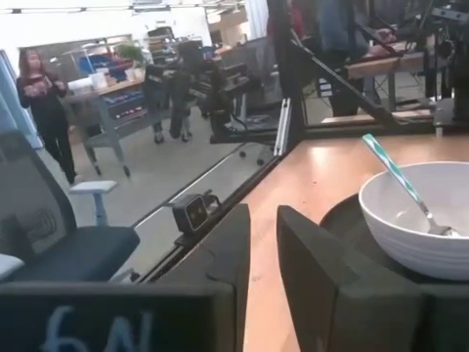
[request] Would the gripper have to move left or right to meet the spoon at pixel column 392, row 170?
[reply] right
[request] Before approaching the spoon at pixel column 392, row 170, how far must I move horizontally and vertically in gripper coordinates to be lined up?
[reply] right: 166 mm, then down: 62 mm
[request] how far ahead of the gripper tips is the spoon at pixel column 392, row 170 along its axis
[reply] 234 mm
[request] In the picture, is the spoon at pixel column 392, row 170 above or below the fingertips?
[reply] above
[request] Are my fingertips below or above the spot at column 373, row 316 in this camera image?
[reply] above
